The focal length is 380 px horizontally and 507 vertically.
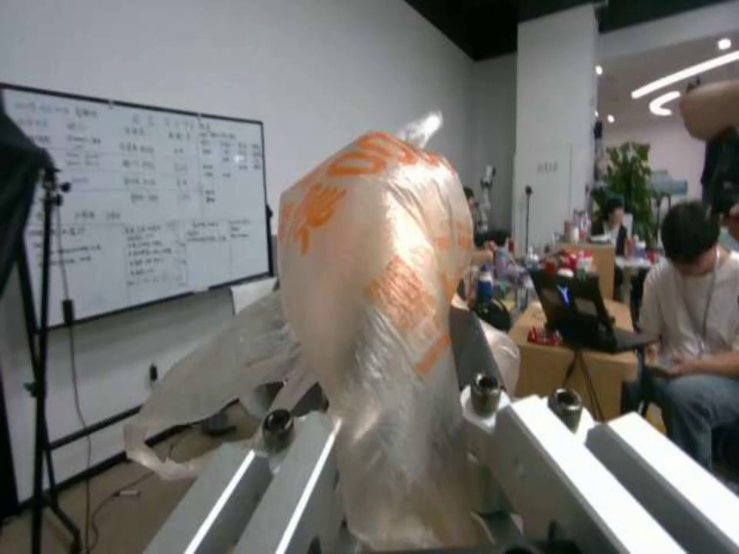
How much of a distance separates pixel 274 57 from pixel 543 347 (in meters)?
2.418

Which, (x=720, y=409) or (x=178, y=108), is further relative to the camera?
(x=178, y=108)

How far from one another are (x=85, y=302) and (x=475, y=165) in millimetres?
5109

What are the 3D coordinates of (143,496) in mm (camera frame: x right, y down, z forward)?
(-1292, 936, 2132)

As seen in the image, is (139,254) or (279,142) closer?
(139,254)

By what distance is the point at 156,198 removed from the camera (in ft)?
7.257

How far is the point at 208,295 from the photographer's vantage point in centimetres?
268.1

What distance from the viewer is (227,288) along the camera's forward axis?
2.778 meters

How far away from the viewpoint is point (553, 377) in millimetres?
1557

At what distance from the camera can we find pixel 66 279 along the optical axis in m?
1.900

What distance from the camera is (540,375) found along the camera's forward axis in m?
1.573

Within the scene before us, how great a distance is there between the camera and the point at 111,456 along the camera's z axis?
2.280 meters

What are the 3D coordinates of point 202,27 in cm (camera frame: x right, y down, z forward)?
(-106.4, -121.5, 237.8)

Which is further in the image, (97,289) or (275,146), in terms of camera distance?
(275,146)

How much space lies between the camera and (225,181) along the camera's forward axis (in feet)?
8.372

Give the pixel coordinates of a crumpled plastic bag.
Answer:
(378, 308)

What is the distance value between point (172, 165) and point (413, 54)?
2.988 m

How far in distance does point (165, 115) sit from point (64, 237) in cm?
74.4
